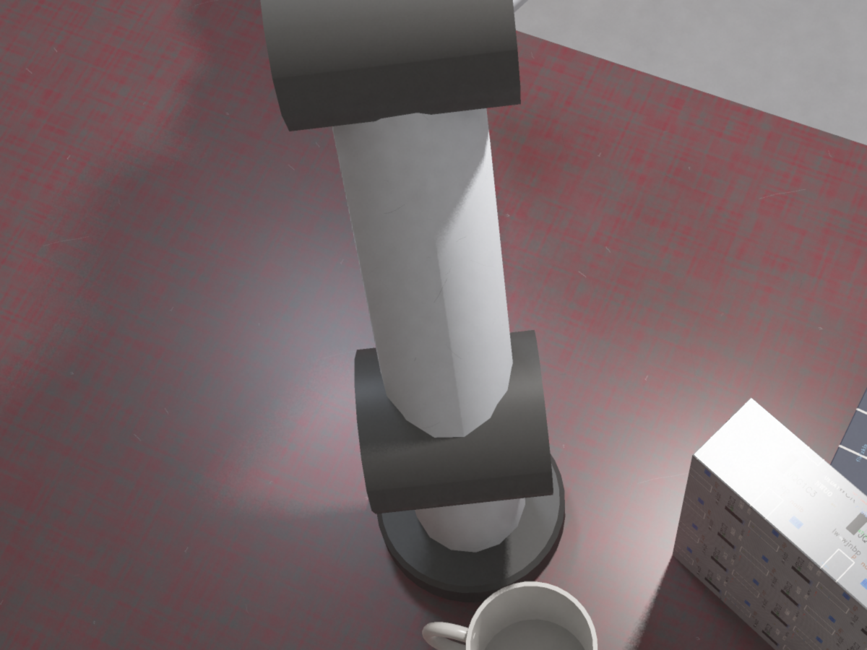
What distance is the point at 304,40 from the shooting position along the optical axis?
2.345 feet

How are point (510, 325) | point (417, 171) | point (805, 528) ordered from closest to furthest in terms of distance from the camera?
point (417, 171) → point (805, 528) → point (510, 325)

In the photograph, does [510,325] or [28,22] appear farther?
[28,22]

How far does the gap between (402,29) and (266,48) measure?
2.253 ft

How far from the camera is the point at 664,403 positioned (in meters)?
1.196

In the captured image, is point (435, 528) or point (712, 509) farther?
point (435, 528)

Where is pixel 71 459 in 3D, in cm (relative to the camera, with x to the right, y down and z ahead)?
(-29.3, 10.9, 121.9)

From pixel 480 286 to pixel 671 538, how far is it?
1.222 ft

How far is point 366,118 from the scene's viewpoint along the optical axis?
75.8 centimetres

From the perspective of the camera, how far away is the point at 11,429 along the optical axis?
1.235m

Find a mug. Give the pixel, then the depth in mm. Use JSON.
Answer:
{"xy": [520, 622], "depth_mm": 1127}

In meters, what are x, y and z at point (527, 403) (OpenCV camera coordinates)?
(0.059, 0.049, 0.941)

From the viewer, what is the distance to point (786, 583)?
0.978 m

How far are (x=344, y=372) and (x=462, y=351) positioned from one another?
1.159 ft

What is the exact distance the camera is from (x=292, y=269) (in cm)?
127.6

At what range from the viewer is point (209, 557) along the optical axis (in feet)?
3.850

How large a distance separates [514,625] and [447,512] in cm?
13.8

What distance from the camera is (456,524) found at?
106.4 centimetres
